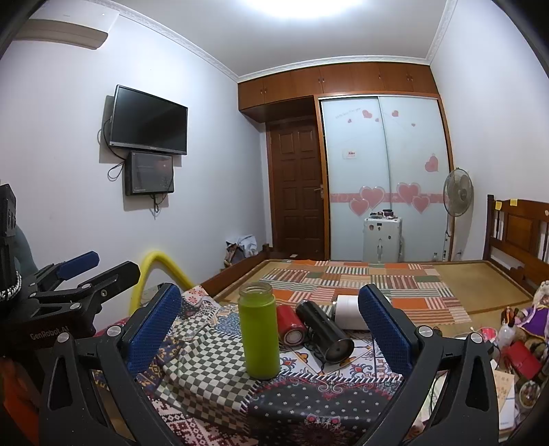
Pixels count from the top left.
What's the z-distance of the white cup seen at (350, 312) from the camera in metres? Tell me briefly.
Somewhere near 0.41m.

How far does the red cup seen at (291, 324) sit from the white cup seen at (350, 312) in metres? Tell me briefly.
Around 0.13m, point to point.

Depth estimate for the red cup seen at (291, 324), please. Use metres. Tell me briefly.
Estimated at 0.40m.

farther from camera: the black cup seen at (324, 331) or the spot at pixel (243, 130)? Tell me briefly.
Farther: the spot at pixel (243, 130)

Between the spot at pixel (387, 250) and the spot at pixel (122, 194), which is at greater depth? Tell me briefly.
The spot at pixel (387, 250) is deeper.

Which is farther out, the spot at pixel (220, 347) or the spot at pixel (295, 276)? Tell me briefly.
The spot at pixel (295, 276).

Could you check which is nearer to the camera, the spot at pixel (321, 150) or the spot at pixel (201, 238)? Tell me briefly.
The spot at pixel (201, 238) is closer to the camera.

